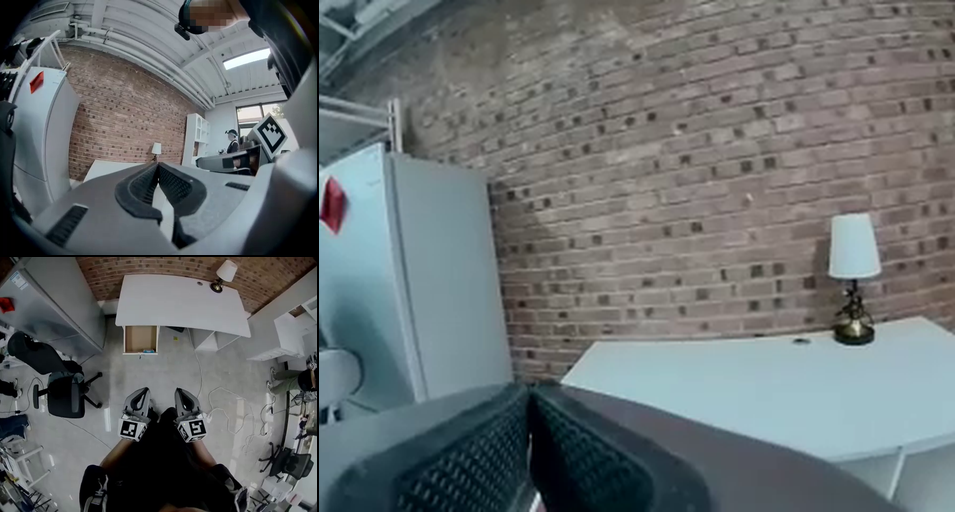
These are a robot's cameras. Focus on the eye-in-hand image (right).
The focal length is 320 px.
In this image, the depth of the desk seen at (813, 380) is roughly 0.835 metres.
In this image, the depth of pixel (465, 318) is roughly 0.998 metres.
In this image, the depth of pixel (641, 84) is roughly 1.092 metres.
